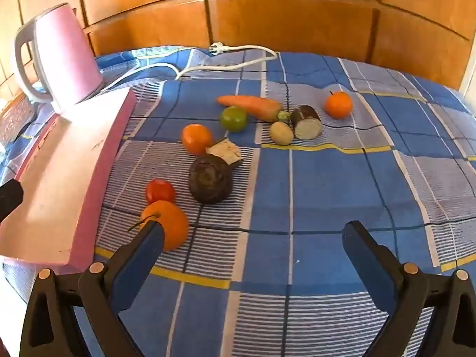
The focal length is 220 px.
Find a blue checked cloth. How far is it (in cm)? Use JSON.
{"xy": [262, 285], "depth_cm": 13.5}
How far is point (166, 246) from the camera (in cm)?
14.4
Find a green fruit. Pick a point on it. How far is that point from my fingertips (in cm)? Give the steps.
Where the fingertips would meet: at (254, 217), depth ≈ 12.9 cm
Green fruit: at (233, 117), depth ≈ 25.6 cm
Forward = object depth - fingertip depth = 25.6 - 12.9 = 12.7 cm
Right of the fingertips ≈ -2.5 cm
Down from the fingertips ≈ -8.4 cm
Straight-line distance = √(forward² + right² + down²) = √(12.7² + (-2.5)² + (-8.4)²) = 15.4 cm
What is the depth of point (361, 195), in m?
0.19
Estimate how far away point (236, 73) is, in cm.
38.2
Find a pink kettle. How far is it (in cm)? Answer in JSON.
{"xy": [81, 80], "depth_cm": 32.8}
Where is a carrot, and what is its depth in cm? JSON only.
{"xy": [266, 109], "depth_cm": 26.8}
